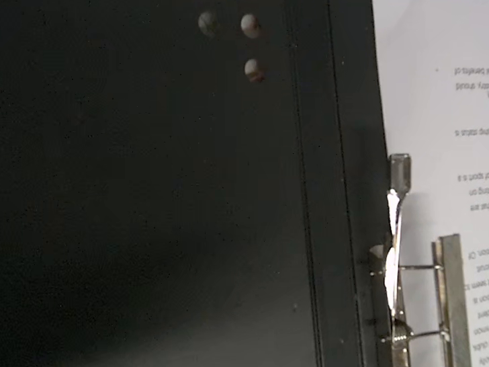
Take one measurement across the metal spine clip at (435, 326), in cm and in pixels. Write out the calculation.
True size ≈ 2.9 cm
Opposite edges: (387, 330), (467, 324)
Size in pixels = √((467 - 387)² + (330 - 324)²) = 80 px
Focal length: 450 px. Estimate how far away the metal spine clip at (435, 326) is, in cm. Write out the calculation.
Depth = focal length · true size / size in pixels = 450 · 2.9 / 80 = 16.3 cm
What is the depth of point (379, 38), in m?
0.184
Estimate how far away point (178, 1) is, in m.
0.152
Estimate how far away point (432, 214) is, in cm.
19.2
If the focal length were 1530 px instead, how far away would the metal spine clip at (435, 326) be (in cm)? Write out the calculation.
Depth = focal length · true size / size in pixels = 1530 · 2.9 / 80 = 55.5 cm
